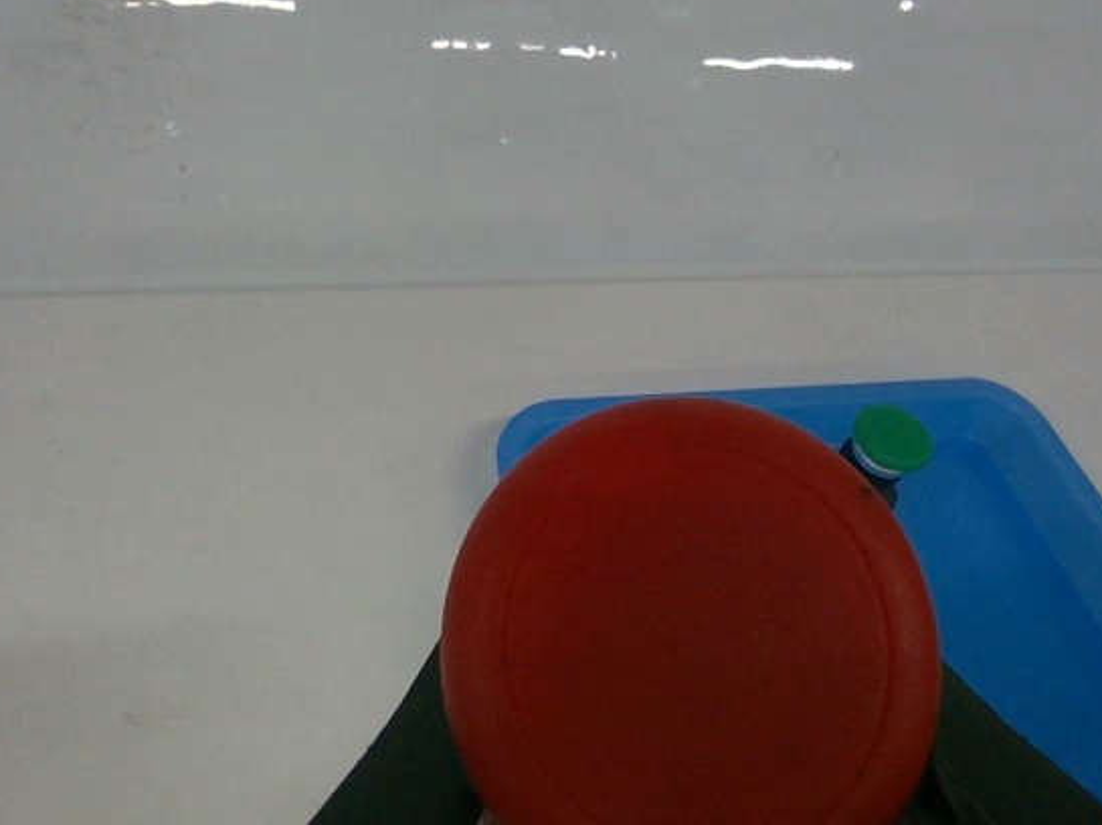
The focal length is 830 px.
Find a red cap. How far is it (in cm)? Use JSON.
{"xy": [692, 623], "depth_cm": 6.5}
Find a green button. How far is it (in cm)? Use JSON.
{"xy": [890, 431], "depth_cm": 38.8}
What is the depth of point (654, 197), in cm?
55.0
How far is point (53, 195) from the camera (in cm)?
45.9
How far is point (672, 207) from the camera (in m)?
0.558
